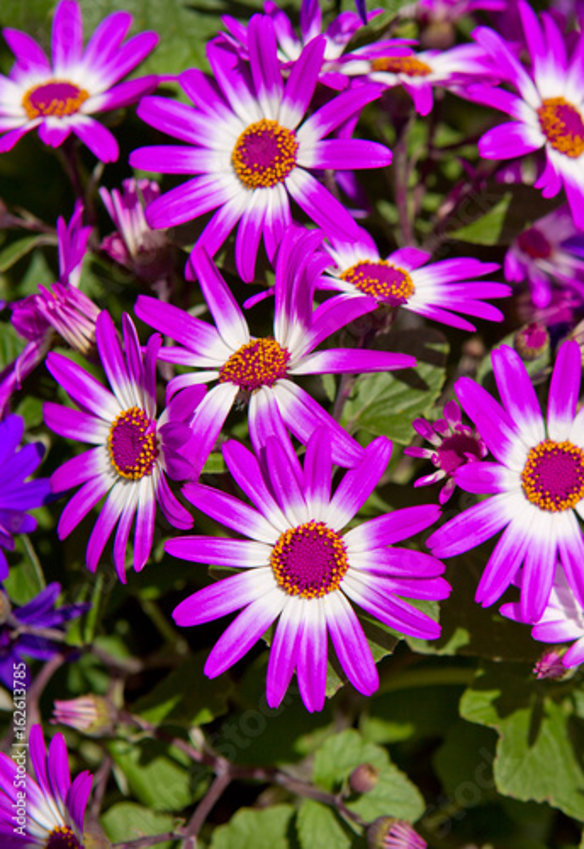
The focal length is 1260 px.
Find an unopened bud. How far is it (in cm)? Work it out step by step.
Pixel: (87, 715)
Edge pixels: (53, 710), (114, 719)
Span in pixels = sqrt((114 - 53)**2 + (719 - 710)**2) = 62 px
True span ~ 1.2 cm
Distance from the camera = focal length * true span / span in pixels = 1260 * 1.2 / 62 = 24.4 cm
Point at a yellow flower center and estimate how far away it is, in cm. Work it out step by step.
Pixel: (255, 365)
Edge pixels: (219, 379), (287, 352)
Span in pixels = sqrt((287 - 219)**2 + (379 - 352)**2) = 73 px
True span ~ 1.3 cm
Distance from the camera = focal length * true span / span in pixels = 1260 * 1.3 / 73 = 22.4 cm
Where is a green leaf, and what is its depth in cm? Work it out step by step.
Pixel: (399, 387)
Edge pixels: (364, 430), (443, 337)
Span in pixels = sqrt((443 - 364)**2 + (430 - 337)**2) = 122 px
True span ~ 2.4 cm
Distance from the camera = focal length * true span / span in pixels = 1260 * 2.4 / 122 = 24.8 cm
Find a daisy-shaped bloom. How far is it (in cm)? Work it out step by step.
Pixel: (306, 564)
Edge pixels: (235, 442), (377, 683)
Span in pixels = sqrt((377 - 235)**2 + (683 - 442)**2) = 280 px
True span ~ 4.8 cm
Distance from the camera = focal length * true span / span in pixels = 1260 * 4.8 / 280 = 21.6 cm
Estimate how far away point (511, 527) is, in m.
0.217
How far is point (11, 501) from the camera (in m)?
0.236
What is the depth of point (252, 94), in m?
0.243
